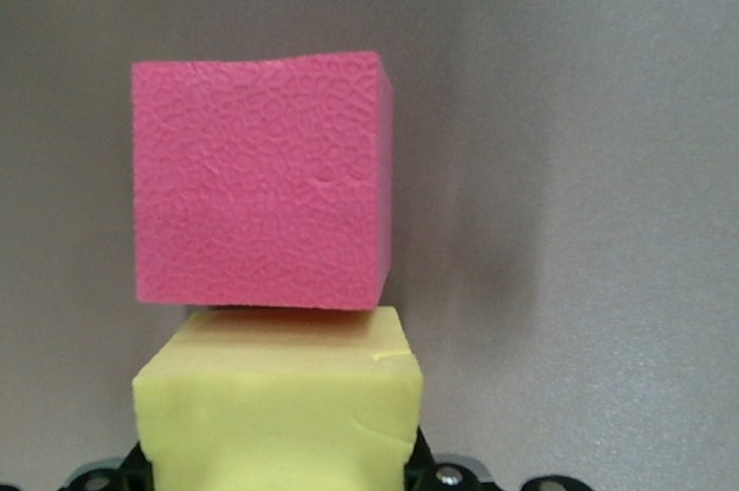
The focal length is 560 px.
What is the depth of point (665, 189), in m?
0.16
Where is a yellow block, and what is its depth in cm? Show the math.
Pixel: (279, 416)
Endpoints: (140, 437), (414, 432)
Apparent span = sqrt((414 - 140)^2 + (437 - 432)^2) = 274 px
Physical span ≈ 6.0 cm
Depth = focal length * physical span / apparent span = 560 * 6.0 / 274 = 12.3 cm
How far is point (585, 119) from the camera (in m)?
0.16
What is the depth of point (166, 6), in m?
0.20
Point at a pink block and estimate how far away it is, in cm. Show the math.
Pixel: (262, 159)
Endpoints: (262, 62), (262, 304)
Apparent span = 304 - 62 = 242 px
Physical span ≈ 5.6 cm
Depth = focal length * physical span / apparent span = 560 * 5.6 / 242 = 13.0 cm
